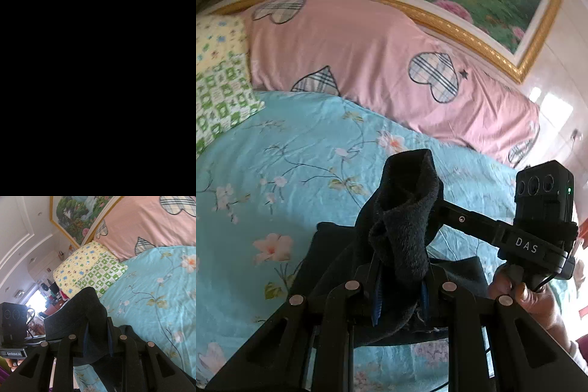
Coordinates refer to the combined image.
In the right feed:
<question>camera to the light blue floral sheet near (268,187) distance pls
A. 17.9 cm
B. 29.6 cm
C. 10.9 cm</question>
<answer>B</answer>
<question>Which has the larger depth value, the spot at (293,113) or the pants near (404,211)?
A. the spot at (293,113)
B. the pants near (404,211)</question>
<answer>A</answer>
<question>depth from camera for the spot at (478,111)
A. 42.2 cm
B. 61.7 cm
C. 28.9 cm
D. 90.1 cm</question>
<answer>B</answer>
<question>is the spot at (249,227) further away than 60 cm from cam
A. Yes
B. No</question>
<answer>B</answer>
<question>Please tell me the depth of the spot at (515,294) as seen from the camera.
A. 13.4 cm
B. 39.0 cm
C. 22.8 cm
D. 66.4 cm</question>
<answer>A</answer>
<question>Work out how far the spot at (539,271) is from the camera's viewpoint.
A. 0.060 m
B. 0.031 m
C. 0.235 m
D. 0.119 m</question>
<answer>D</answer>
